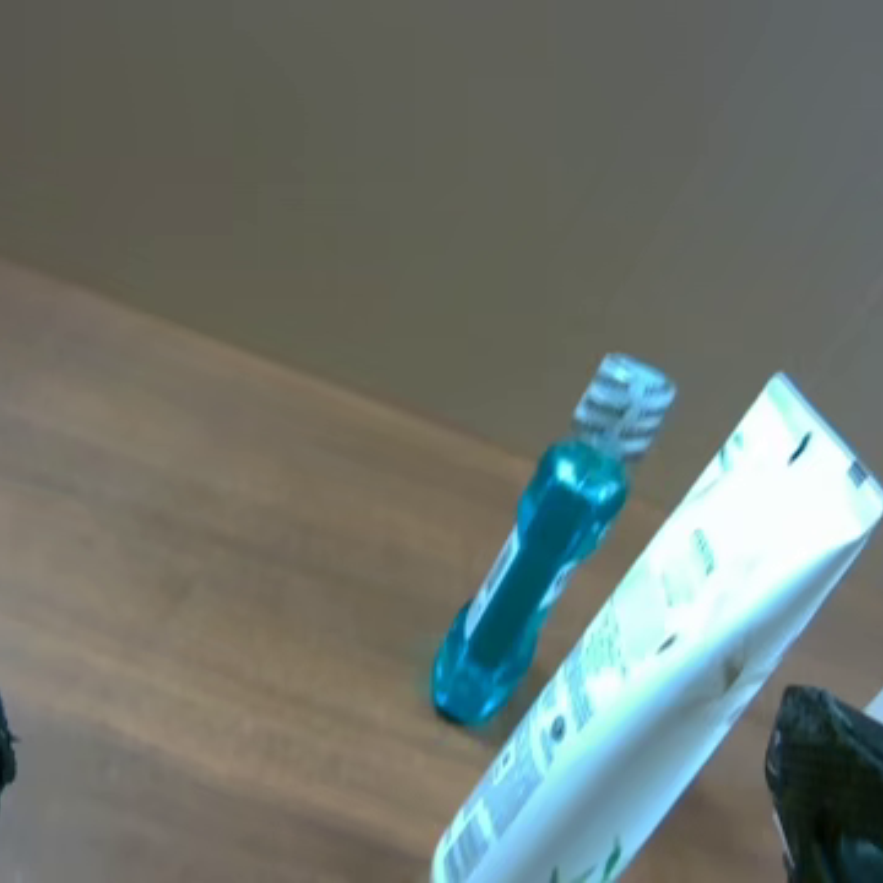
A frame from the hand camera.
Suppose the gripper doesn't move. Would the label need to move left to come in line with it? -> Yep.
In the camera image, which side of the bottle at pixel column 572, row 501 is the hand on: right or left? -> Left.
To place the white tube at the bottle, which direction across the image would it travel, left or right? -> Left.
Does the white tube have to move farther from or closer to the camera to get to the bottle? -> Farther.
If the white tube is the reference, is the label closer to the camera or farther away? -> Farther.
